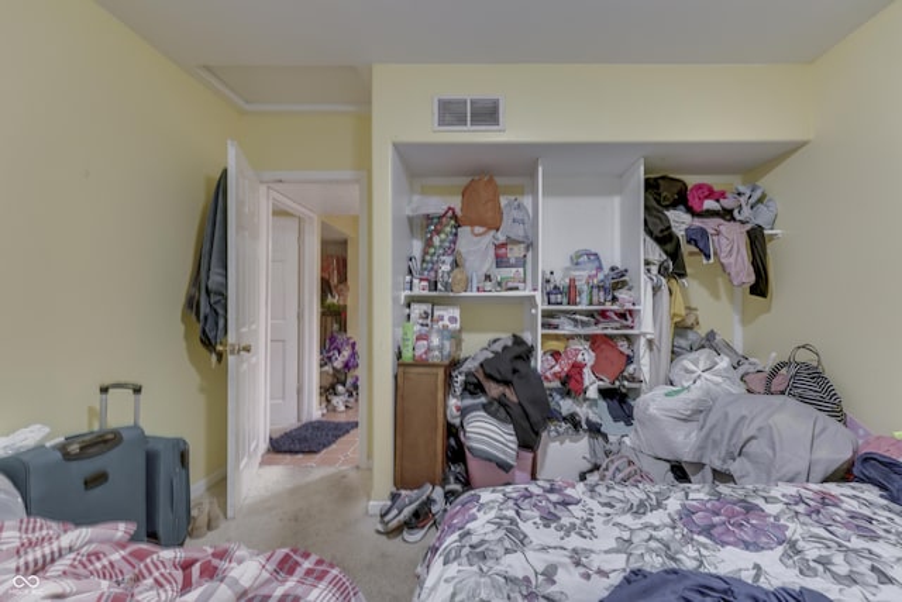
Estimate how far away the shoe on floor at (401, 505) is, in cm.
216.4
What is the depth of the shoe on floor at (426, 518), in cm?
218.0
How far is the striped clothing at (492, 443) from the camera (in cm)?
222.3
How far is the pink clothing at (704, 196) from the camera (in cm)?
258.4
